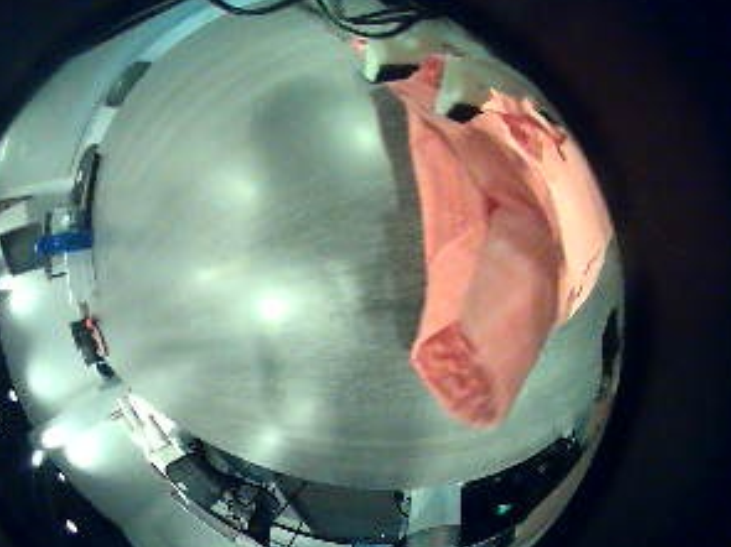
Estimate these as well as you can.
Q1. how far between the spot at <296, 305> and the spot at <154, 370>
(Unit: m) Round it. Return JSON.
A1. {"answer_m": 0.36}

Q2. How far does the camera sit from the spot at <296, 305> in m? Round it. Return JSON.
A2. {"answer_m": 0.14}

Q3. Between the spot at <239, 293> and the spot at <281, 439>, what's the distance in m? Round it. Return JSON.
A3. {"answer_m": 0.18}

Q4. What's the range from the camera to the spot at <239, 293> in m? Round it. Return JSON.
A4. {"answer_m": 0.14}

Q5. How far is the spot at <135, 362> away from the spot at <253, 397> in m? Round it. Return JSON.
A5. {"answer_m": 0.41}

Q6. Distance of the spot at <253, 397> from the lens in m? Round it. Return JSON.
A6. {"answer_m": 0.14}

